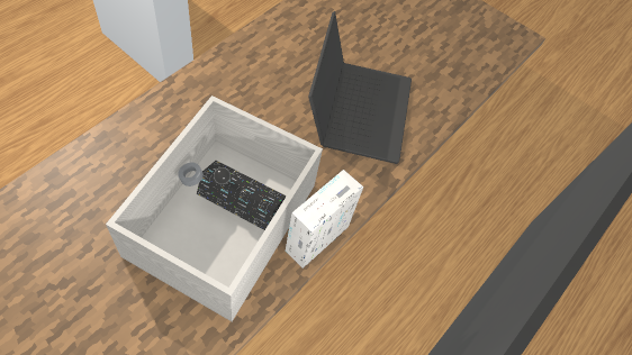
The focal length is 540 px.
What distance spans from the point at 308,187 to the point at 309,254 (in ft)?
0.569

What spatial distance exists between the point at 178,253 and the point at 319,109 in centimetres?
49.8

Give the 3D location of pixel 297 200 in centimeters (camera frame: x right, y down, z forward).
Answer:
(-4.4, 5.3, 125.4)

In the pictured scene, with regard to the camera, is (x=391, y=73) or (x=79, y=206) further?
(x=391, y=73)

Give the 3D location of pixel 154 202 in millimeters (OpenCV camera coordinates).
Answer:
(-374, 59, 1237)

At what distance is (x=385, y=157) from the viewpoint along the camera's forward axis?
4.757 feet

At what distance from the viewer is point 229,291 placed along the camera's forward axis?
104.9 centimetres

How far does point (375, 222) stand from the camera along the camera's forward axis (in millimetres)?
2287

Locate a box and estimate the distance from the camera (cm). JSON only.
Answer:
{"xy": [322, 218], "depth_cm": 112.5}

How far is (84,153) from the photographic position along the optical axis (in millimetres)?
1361

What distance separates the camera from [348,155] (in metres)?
1.454

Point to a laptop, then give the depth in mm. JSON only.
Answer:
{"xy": [358, 105], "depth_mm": 1532}

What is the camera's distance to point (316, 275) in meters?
2.135

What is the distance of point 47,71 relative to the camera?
2.497m

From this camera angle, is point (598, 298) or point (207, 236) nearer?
point (207, 236)

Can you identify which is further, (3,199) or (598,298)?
(598,298)

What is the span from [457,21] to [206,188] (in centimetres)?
101.7

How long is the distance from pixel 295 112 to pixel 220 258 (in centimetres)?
47.6

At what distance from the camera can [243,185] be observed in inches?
50.14
